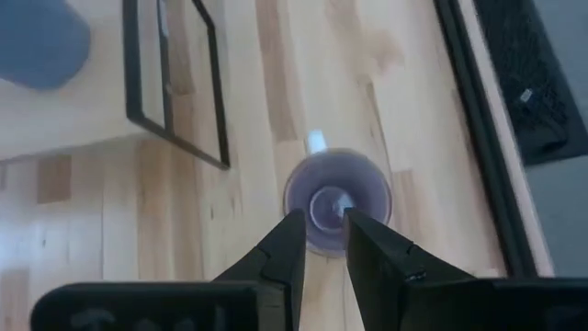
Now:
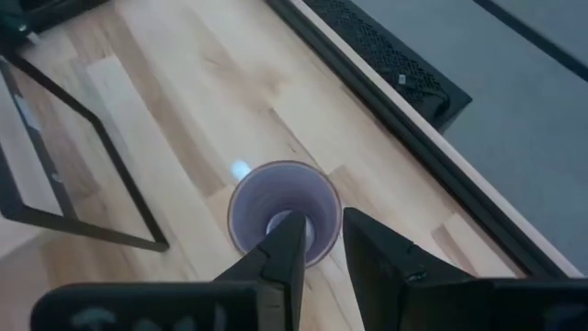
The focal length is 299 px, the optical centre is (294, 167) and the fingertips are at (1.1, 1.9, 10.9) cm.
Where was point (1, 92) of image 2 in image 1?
out of view
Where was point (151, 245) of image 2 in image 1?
[216, 163]
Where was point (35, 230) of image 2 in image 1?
[141, 129]
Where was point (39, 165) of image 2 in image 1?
[160, 74]
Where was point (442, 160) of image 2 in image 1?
[508, 200]
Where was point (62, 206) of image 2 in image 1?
[165, 118]
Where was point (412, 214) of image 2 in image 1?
[450, 239]
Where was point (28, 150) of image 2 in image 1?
[156, 57]
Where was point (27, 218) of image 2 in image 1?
[140, 121]
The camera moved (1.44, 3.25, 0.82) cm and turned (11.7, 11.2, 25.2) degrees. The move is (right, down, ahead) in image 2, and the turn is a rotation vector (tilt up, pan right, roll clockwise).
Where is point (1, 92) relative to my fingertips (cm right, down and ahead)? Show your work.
Same point in image 1: out of view, so can't triangulate
Depth ≈ 20.8 cm
Right of the camera ≈ -20.6 cm
Down from the camera ≈ -5.3 cm
From the fingertips = (right, down, depth) - fingertips = (-20.6, -5.3, 20.8) - (1.1, 1.9, 10.9) = (-21.7, -7.2, 9.9) cm
Between the fingers? no
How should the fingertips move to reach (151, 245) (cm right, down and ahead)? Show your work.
Same point in image 1: (216, 163)
Lens distortion: small
Corrected for the turn = (216, 163) rotated by (-11.7, -11.2, -25.2) degrees = (168, 276)
Shift in y = 276 - 245 = 31 px
Pixels from centre = 276 - 167 = 109 px
Depth = (focal length × move down - pixels from centre × move ahead) / shift = (299 × 3.25 - 109 × 0.82) / 31 = (971.75 - 89.38) / 31 = 882.37 / 31 = 28.5 cm
Right of the camera ≈ -13.8 cm
Down from the camera ≈ 7.5 cm
From the fingertips = (right, down, depth) - fingertips = (-13.8, 7.5, 28.5) - (1.1, 1.9, 10.9) = (-14.9, 5.6, 17.6) cm
Between the fingers? no
